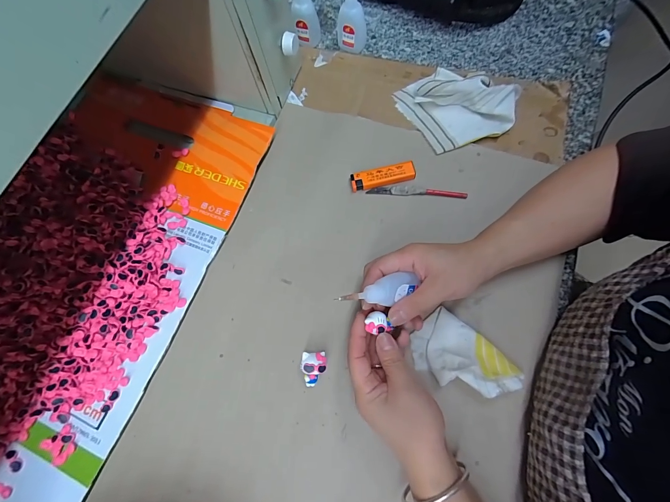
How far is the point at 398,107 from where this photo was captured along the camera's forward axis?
43.9 cm

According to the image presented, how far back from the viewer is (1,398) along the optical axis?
1.089 feet

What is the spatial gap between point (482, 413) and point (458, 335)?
7.7 centimetres

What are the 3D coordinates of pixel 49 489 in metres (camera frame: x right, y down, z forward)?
(-0.284, 0.239, 0.308)

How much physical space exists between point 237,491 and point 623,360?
36.5 centimetres

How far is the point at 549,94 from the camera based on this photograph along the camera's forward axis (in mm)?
426

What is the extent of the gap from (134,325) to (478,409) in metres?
0.378

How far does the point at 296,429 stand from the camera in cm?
32.2

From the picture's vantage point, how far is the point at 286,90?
0.459 metres

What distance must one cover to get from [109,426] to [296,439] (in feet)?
0.644

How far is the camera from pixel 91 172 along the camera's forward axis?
1.335 ft

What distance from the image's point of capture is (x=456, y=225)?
37.8cm

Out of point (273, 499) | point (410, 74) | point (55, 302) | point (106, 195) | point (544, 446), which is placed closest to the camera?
point (544, 446)

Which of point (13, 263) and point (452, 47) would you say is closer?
point (13, 263)

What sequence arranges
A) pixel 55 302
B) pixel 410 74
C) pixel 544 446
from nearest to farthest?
pixel 544 446 < pixel 55 302 < pixel 410 74

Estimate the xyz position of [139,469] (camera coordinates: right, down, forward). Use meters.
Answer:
(-0.198, 0.222, 0.313)

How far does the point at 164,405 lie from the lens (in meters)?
0.333

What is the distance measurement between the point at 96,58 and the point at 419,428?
0.352 m

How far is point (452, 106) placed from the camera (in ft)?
1.374

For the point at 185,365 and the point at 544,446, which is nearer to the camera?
the point at 544,446

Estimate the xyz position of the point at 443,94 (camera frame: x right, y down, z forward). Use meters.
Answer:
(0.146, -0.209, 0.414)

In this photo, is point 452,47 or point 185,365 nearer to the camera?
point 185,365

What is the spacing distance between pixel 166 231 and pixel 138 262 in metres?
0.050
